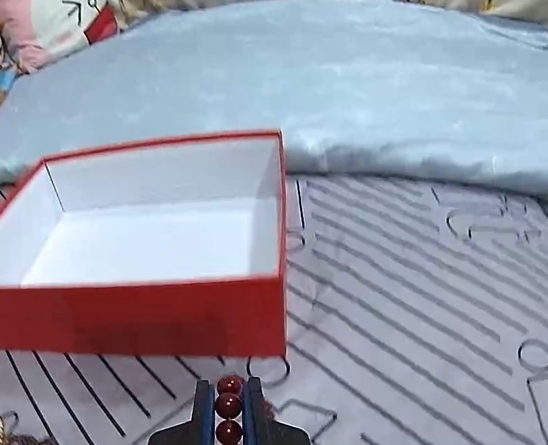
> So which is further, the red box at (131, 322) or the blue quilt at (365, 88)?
Looks like the blue quilt.
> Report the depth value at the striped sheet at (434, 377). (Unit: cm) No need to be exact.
It's about 23 cm away.
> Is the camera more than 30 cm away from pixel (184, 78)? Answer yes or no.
Yes.
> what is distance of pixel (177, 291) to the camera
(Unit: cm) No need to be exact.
Maybe 21 cm.
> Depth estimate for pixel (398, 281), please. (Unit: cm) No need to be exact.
30 cm, roughly.
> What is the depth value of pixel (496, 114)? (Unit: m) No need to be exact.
0.48 m, roughly.
